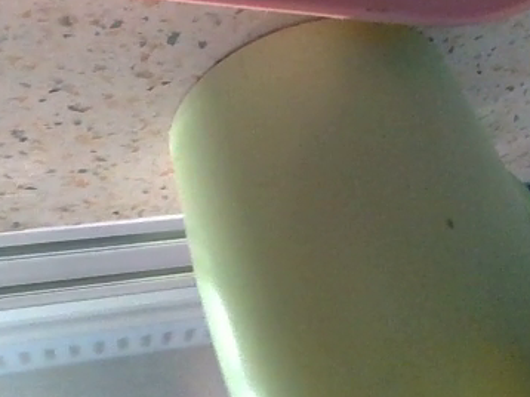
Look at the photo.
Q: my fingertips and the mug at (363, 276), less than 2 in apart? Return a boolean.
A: true
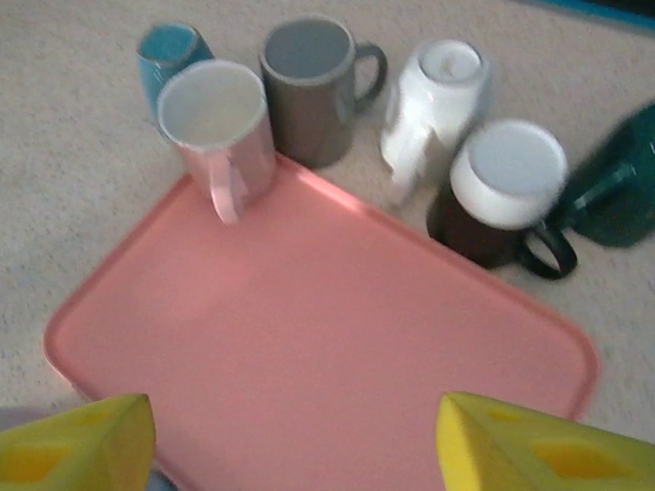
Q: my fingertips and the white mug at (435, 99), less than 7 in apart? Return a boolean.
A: false
